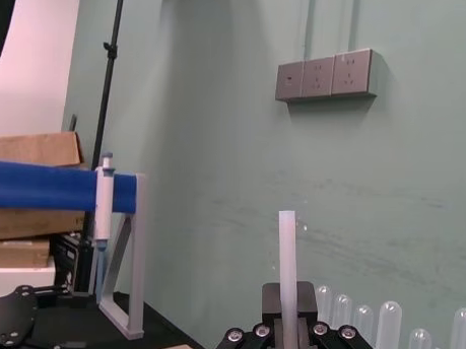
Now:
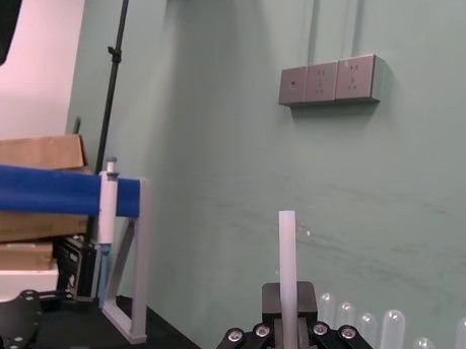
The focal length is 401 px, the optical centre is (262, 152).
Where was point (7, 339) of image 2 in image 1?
[3, 334]
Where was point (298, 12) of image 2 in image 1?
[295, 7]
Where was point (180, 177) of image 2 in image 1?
[177, 173]
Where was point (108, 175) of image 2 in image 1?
[104, 170]
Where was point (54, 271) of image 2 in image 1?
[51, 268]
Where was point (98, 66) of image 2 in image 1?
[94, 62]
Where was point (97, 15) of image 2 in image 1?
[93, 12]
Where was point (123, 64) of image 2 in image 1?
[118, 60]
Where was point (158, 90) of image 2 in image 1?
[155, 87]
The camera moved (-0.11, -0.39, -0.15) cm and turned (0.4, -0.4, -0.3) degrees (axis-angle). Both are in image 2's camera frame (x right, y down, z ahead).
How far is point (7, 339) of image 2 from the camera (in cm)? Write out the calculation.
In image 1: (3, 334)
Lens distortion: small
Corrected for the turn = (3, 334) rotated by (-0.4, 0.4, 0.3) degrees = (5, 335)
Disparity in y = 335 - 339 = -4 px, too small to triangulate
Depth by eye: about 38.5 cm
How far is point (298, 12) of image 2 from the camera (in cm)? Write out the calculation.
In image 1: (295, 7)
Lens distortion: small
Corrected for the turn = (295, 7) rotated by (-0.4, 0.4, 0.3) degrees = (298, 10)
Disparity in y = 10 - 12 = -2 px, too small to triangulate
Depth by eye: about 100.6 cm
